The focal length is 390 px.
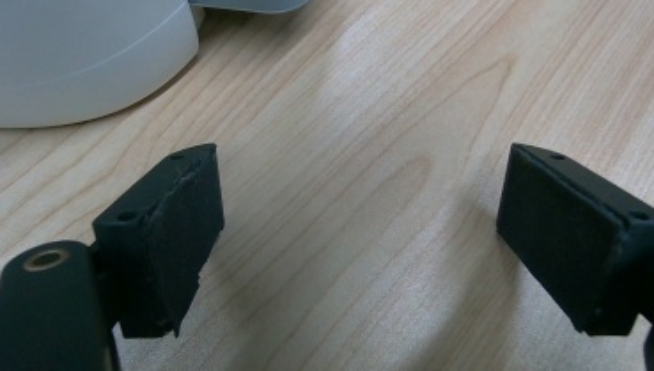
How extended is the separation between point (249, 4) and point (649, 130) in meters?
0.127

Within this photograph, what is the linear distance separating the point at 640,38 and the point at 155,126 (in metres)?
0.168

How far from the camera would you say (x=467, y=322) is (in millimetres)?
95

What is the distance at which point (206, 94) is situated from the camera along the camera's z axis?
12.4 cm

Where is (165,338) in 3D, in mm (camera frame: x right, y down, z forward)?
(-39, 37, 95)

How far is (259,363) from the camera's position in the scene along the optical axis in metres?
0.092

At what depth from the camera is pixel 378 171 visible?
112 millimetres

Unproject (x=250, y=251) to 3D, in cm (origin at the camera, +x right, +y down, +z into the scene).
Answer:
(-2.0, 1.7, 10.3)

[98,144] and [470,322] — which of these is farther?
[98,144]

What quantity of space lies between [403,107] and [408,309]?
61 mm

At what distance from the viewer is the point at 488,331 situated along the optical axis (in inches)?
3.71

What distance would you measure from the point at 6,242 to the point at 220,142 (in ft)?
0.205

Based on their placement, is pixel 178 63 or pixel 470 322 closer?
pixel 470 322

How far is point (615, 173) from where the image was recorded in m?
0.111

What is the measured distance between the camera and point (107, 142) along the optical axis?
117mm

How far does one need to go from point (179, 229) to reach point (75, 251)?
1.7 cm

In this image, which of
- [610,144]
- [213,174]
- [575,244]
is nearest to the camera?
[575,244]

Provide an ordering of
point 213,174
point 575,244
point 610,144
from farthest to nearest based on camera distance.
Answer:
point 610,144 > point 213,174 > point 575,244

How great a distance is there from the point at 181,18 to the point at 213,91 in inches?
0.92

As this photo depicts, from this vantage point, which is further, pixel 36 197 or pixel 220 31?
pixel 220 31

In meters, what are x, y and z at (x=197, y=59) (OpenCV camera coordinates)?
(-0.044, -0.042, 0.130)

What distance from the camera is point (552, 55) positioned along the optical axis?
129 mm

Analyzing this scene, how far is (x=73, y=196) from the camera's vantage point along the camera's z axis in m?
0.110
